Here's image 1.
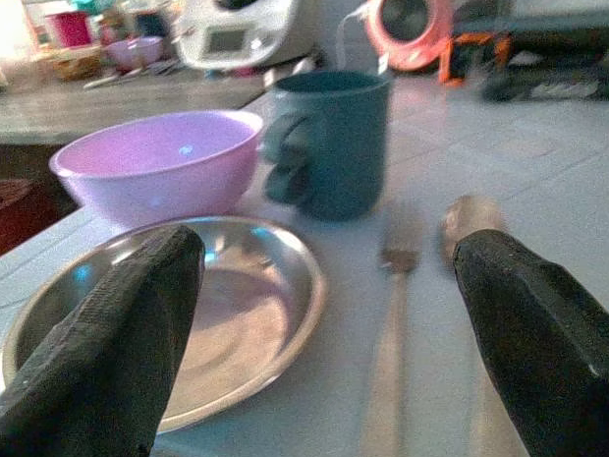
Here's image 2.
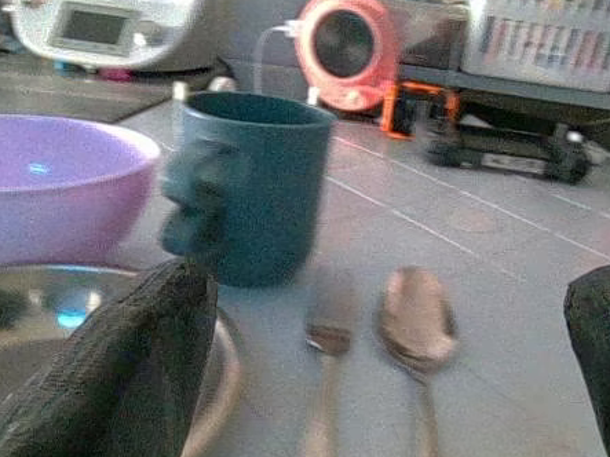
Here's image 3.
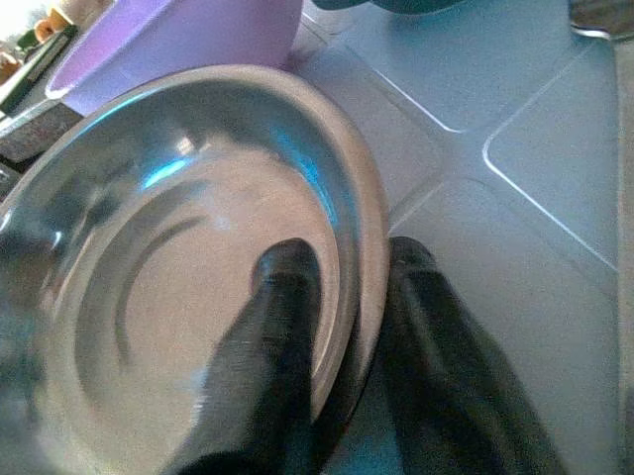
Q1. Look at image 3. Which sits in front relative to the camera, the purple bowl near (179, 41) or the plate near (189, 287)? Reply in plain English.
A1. The plate, it seems.

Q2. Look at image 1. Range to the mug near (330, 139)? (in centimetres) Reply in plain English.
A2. It's about 22.5 cm away.

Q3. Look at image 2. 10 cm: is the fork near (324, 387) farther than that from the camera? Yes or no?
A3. yes

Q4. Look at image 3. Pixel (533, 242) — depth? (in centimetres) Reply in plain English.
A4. That's 10.0 cm.

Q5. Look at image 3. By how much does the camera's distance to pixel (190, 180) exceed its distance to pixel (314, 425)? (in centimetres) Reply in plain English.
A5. Pixel (190, 180) sits 8.9 cm further back.

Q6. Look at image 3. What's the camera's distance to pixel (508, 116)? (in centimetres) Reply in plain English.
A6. Maybe 12.5 cm.

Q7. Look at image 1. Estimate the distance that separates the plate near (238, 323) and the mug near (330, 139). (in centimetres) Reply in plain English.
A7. approx 11.3 cm

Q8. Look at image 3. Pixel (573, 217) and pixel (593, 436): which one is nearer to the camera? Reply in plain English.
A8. Going with pixel (593, 436).

